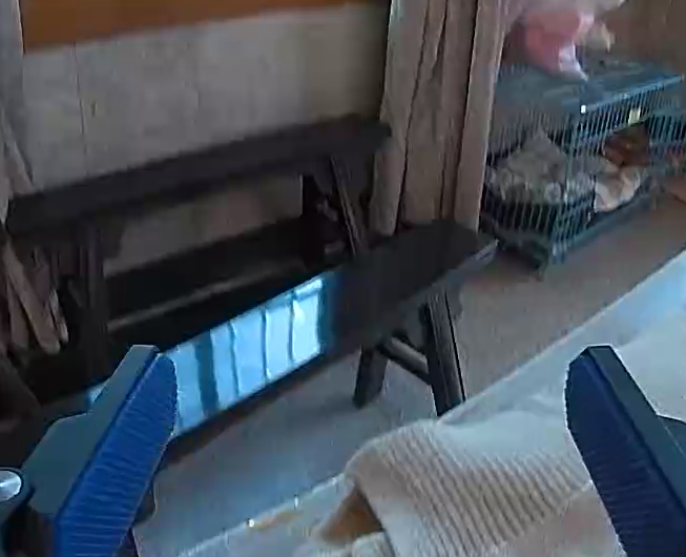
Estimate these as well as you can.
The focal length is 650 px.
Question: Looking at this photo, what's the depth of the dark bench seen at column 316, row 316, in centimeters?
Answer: 89.4 centimeters

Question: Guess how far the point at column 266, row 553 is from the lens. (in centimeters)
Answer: 24.9 centimeters

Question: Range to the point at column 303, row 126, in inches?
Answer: 59.3 inches

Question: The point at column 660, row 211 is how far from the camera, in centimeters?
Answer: 218.6 centimeters

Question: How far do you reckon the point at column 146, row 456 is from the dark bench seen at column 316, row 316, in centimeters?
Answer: 78.7 centimeters

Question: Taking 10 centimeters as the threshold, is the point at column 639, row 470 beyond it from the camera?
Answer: no

